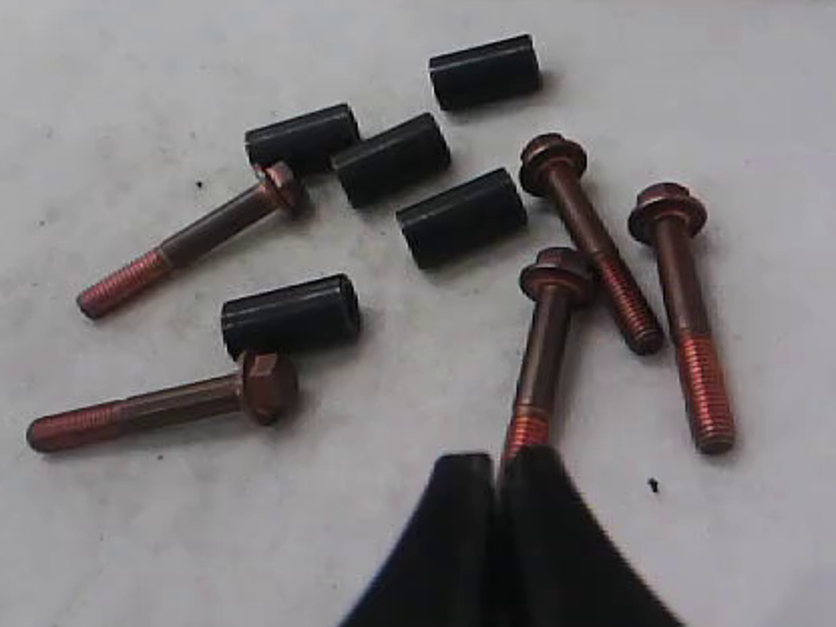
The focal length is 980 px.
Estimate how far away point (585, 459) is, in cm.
22.6
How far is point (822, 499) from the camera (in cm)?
20.7
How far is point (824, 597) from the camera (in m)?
0.194
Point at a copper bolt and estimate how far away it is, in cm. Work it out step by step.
Location: (276, 193)
Opposite edges: (79, 297), (297, 182)
Span in pixels = sqrt((297 - 79)^2 + (297 - 182)^2) = 246 px
True span: about 7.2 cm
Depth = focal length * true span / span in pixels = 980 * 7.2 / 246 = 28.7 cm
